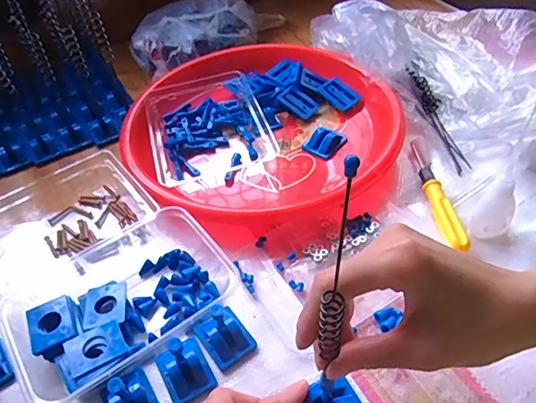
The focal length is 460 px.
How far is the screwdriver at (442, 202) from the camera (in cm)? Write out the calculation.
Edge pixels: (410, 142), (463, 251)
True size parallel to the image plane ≈ 11.6 cm
Apparent size = sqrt((463 - 410)^2 + (251 - 142)^2) = 121 px
Depth = focal length * true size / apparent size = 460 * 11.6 / 121 = 44.1 cm
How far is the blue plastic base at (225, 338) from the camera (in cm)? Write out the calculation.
Edge pixels: (210, 308), (246, 357)
True size parallel to the image plane ≈ 4.6 cm
Apparent size = sqrt((246 - 210)^2 + (357 - 308)^2) = 61 px
Depth = focal length * true size / apparent size = 460 * 4.6 / 61 = 34.7 cm
